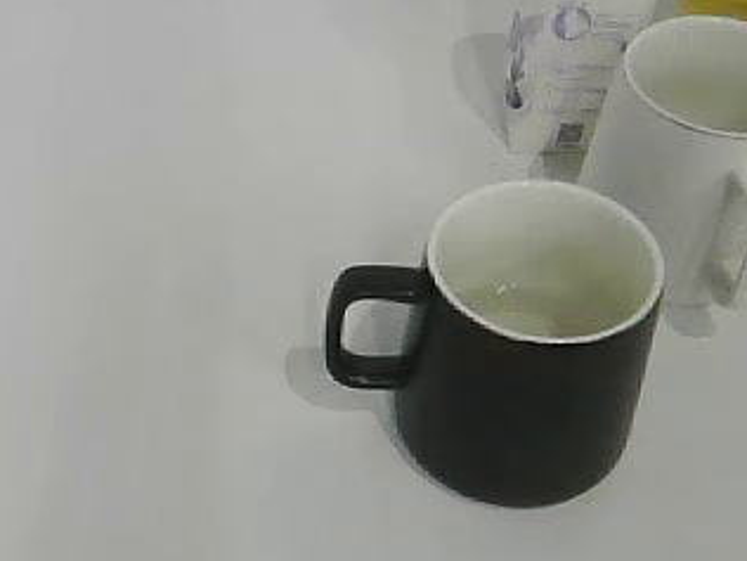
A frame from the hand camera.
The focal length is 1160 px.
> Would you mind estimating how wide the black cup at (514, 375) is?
approx. 10.9 cm
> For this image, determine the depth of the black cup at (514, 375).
approx. 37.5 cm
